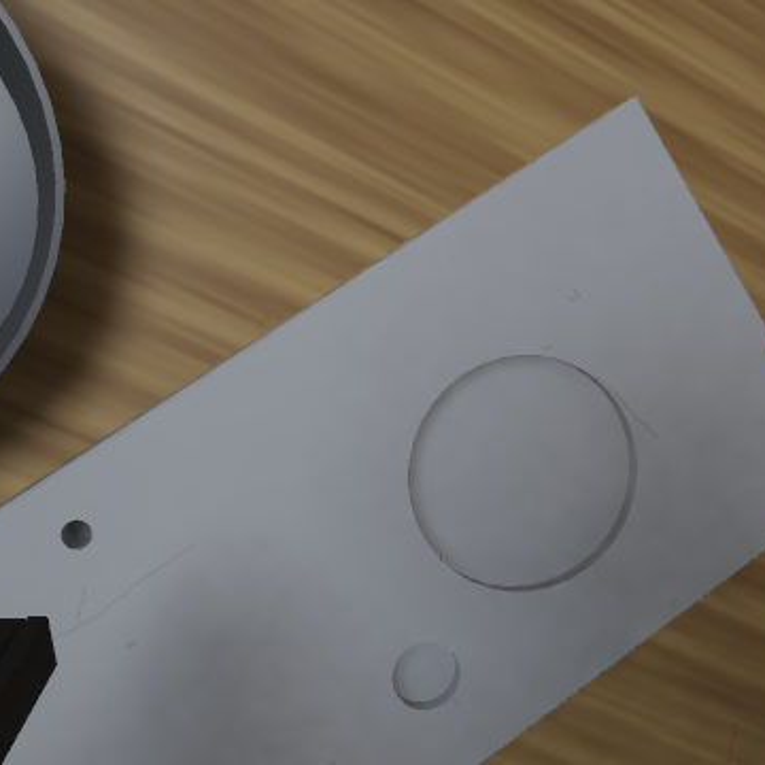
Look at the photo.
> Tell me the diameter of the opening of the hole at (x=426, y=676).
0.011 m
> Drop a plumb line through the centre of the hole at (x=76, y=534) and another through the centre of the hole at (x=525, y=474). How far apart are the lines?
0.066 m
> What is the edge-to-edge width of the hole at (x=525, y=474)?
0.037 m
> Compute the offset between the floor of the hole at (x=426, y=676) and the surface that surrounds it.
0.003 m
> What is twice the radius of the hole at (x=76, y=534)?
0.004 m
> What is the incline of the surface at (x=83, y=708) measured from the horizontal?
0 degrees
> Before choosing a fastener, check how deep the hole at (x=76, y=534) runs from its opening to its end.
0.007 m
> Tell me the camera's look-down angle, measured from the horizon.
80 degrees
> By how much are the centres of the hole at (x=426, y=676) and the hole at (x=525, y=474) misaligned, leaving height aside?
0.035 m
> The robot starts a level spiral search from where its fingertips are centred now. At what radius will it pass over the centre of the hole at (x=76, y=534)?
0.039 m
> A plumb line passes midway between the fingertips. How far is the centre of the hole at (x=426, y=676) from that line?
0.027 m
